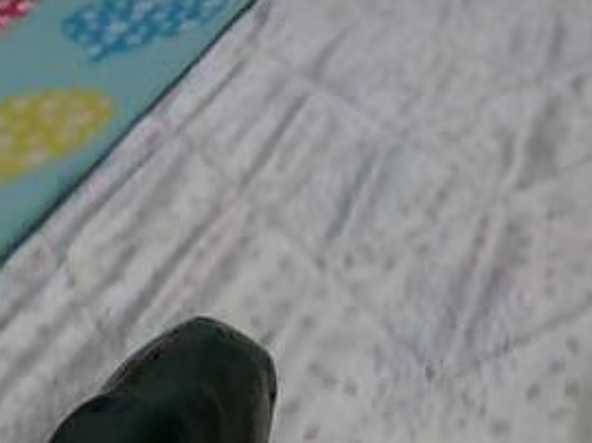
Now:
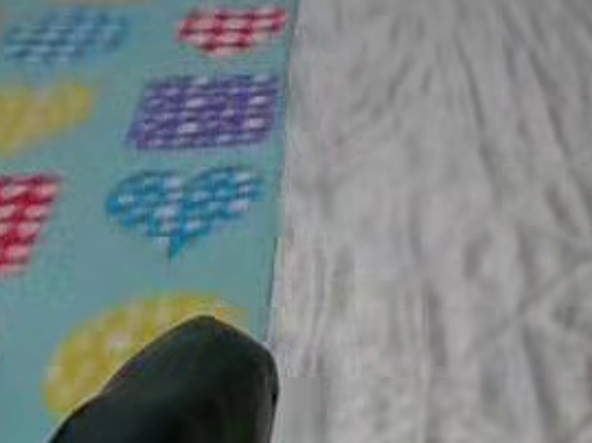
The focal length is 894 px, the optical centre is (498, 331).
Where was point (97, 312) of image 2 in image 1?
out of view
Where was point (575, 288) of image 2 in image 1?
[483, 114]
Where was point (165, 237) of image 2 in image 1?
[100, 47]
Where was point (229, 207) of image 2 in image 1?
[177, 26]
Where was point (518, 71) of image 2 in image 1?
out of view
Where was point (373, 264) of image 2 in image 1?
[279, 78]
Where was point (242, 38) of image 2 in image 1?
out of view
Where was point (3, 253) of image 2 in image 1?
out of view
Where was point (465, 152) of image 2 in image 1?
out of view
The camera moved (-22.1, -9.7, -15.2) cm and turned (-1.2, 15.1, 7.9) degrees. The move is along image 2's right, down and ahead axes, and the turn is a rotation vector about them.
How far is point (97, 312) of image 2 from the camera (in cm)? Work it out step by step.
Match in image 1: out of view, so can't triangulate
Estimated depth ~ 63.9 cm
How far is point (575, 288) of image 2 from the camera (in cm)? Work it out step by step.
Match in image 1: (483, 114)
Lens distortion: small
With the camera's turn undone = (483, 114) rotated by (1.2, -15.1, -7.9) degrees = (207, 105)
Disparity in x = 207 - 575 = -368 px
Pixels from centre = 207 - 498 = -291 px
Depth = (focal length * move right - pixels from centre * move ahead) / disparity = (894 * (-22.1) - (-291) * (-15.2)) / (-368) = (-19757.4 - 4423.2) / (-368) = -24180.6 / (-368) = 65.7 cm
